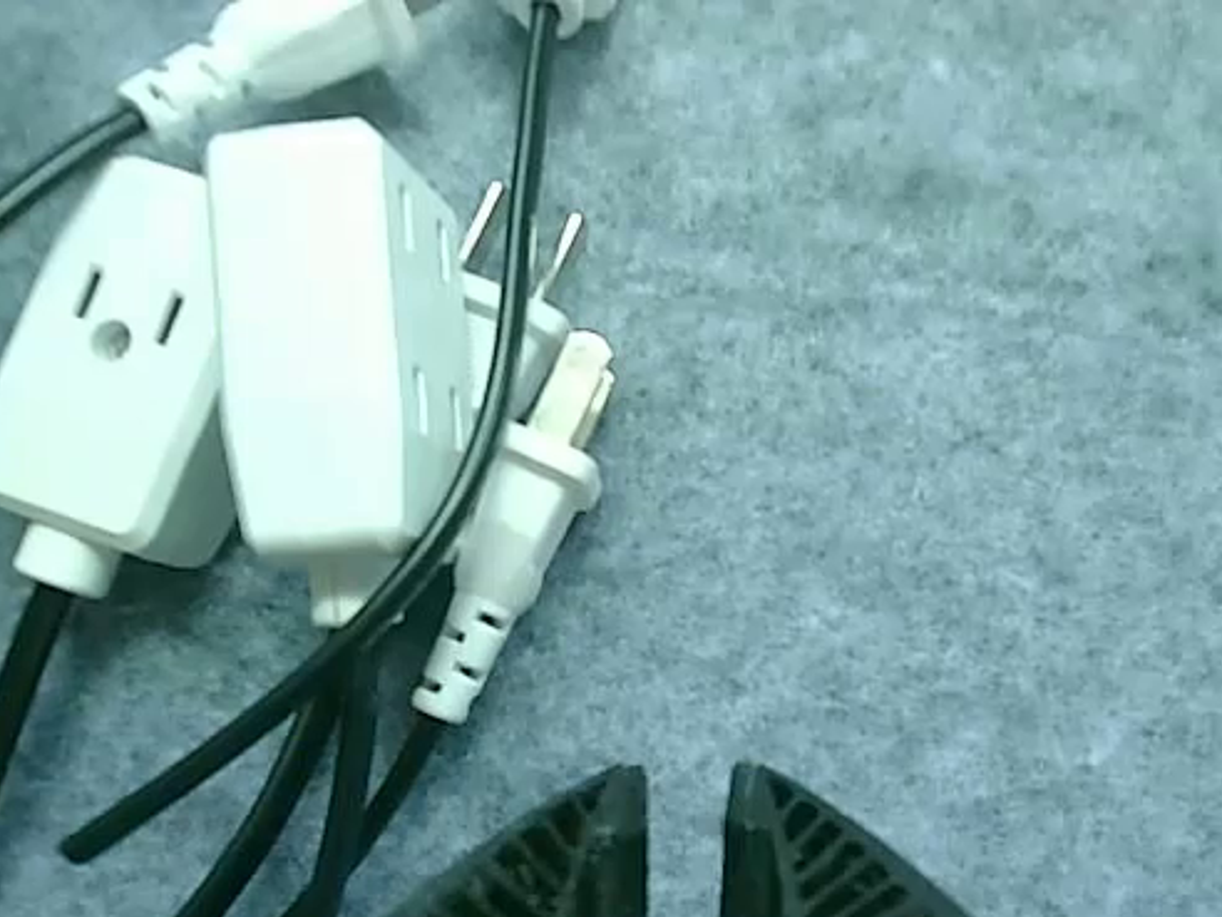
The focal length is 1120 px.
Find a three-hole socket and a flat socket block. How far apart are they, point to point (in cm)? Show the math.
Three-hole socket: at (100, 374), depth ~ 14.6 cm
Flat socket block: at (321, 349), depth ~ 13.3 cm
Offset in the image plane ~ 3.3 cm
Depth offset = 14.6 - 13.3 = 1.3 cm
Straight-line distance = sqrt(offset in the image plane**2 + depth offset**2) = sqrt(3.3**2 + 1.3**2) = 3.5 cm
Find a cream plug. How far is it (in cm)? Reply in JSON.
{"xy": [522, 510], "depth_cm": 15.0}
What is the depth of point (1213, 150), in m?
0.175
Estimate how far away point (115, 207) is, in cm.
14.8
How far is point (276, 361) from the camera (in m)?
0.133
